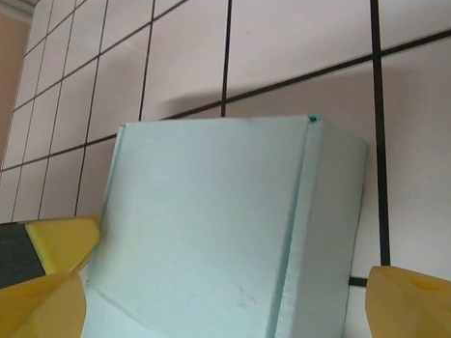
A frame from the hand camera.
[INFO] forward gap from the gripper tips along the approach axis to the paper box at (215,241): 6 cm.
